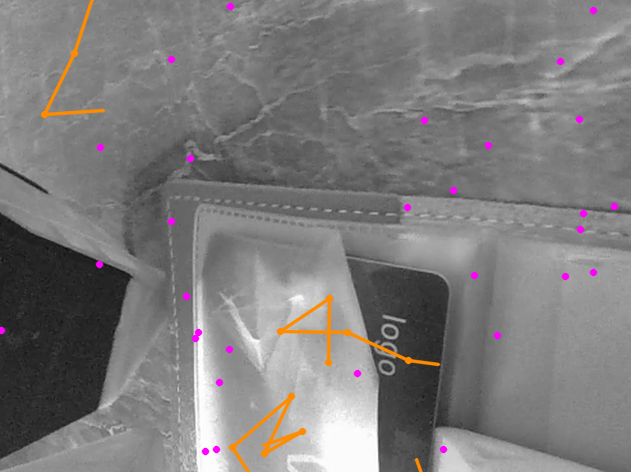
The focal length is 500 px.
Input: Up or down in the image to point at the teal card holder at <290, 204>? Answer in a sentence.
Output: To point straight at the teal card holder at <290, 204>, the robot's hand shifts in its camera picture up.
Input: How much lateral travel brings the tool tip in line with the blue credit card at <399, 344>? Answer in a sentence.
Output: To line the gripper up with the blue credit card at <399, 344>, it needs to move 1.9 cm right.
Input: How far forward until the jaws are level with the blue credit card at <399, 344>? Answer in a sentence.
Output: To be level with the blue credit card at <399, 344>, the gripper must still advance 0.8 cm.
